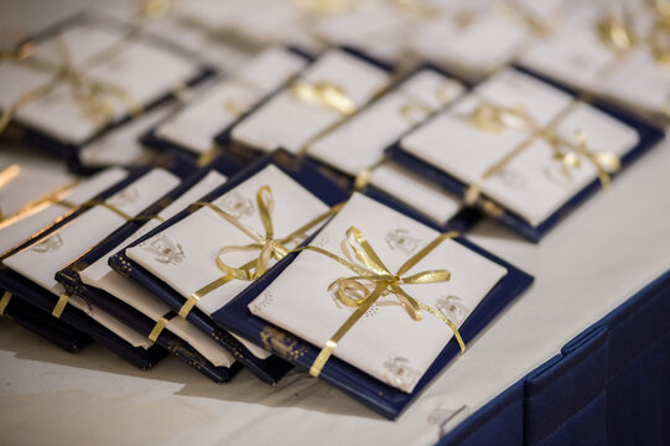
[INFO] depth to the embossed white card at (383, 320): 67.0 cm
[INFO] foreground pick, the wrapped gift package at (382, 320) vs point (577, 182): the wrapped gift package at (382, 320)
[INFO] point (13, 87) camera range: 91.3 cm
